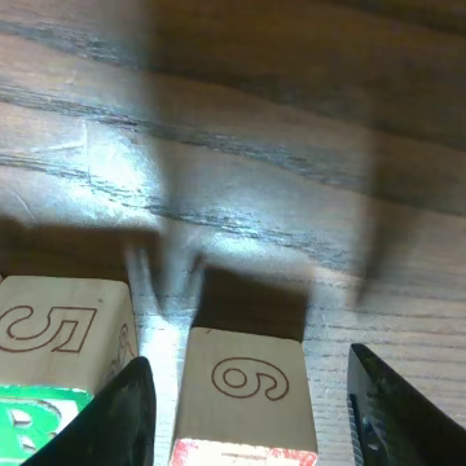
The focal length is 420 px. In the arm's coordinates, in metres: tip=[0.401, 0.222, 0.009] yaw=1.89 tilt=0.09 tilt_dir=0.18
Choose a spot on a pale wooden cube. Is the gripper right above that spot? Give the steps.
Pale wooden cube: pixel (244, 414)
Going straight down, the gripper lands at: (237, 385)
Gap right in the picture ≈ 0.002 m
Gap up in the picture ≈ 0.000 m
Picture right, in the arm's axes = (cos(yaw), sin(yaw)) = (cos(1.89), sin(1.89)) = (-0.314, 0.949)
Picture up, in the arm's axes = (-sin(yaw), cos(yaw)) = (-0.949, -0.314)
Move = gap right × picture right + gap up × picture up = 0.002 × (-0.314, 0.949) + 0.000 × (-0.949, -0.314) = (-0.001, 0.002) m
Target = tip + move = (0.401, 0.222) + (-0.001, 0.002) = (0.400, 0.224) m
Length of the move = √((-0.001)² + 0.002²) = 0.002 m
Lined up (within 0.02 m)? 0.002 < 0.02, so yes
